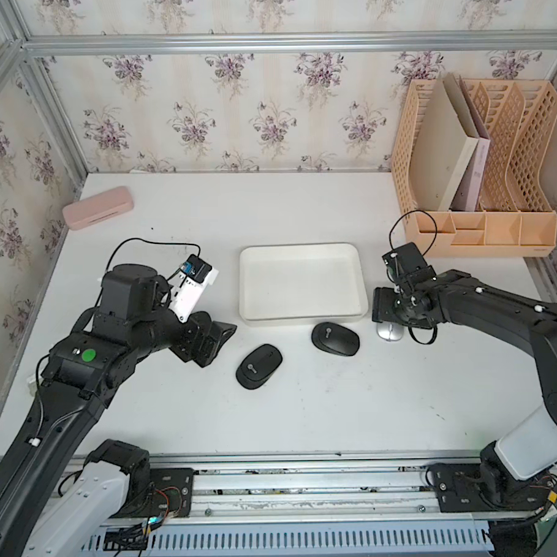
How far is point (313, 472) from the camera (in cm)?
77.5
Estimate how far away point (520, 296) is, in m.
0.577
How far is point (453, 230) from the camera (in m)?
0.998
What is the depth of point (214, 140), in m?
1.190
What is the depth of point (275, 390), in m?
0.860
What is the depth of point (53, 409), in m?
0.468
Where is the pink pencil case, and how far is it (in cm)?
(88, 210), 111.5 cm
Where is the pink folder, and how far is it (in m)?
(468, 198), 1.002 m
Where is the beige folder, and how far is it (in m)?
(444, 136), 1.003 m
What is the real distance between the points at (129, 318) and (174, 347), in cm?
12.3
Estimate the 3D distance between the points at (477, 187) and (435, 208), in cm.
10.4
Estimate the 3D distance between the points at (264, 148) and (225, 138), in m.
0.110
